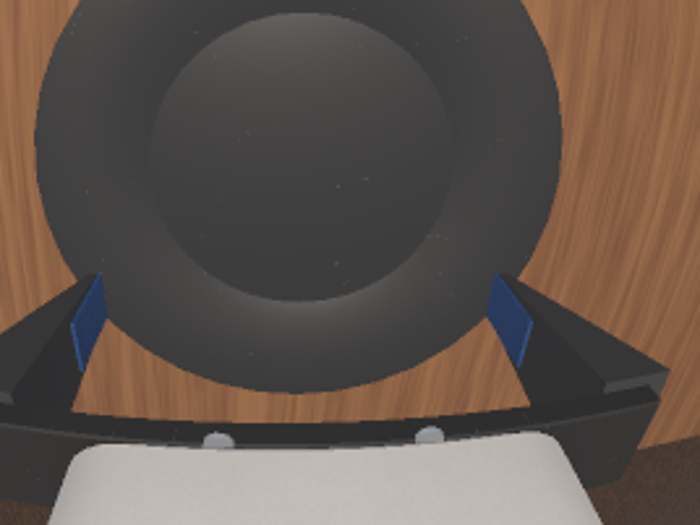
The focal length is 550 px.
Q1. Is pixel x=252, y=168 more than 40 centimeters from where the picture was taken? Answer in JSON.
A1. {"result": false}

Q2. Who is nearer to the camera, pixel x=306, y=270 or pixel x=254, y=48? Answer in JSON.
A2. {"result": "pixel x=254, y=48"}

Q3. How far off is the plate at x=299, y=139 from whoever took this picture? In cm, please. Roughly is fine. Answer in JSON.
A3. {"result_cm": 23}

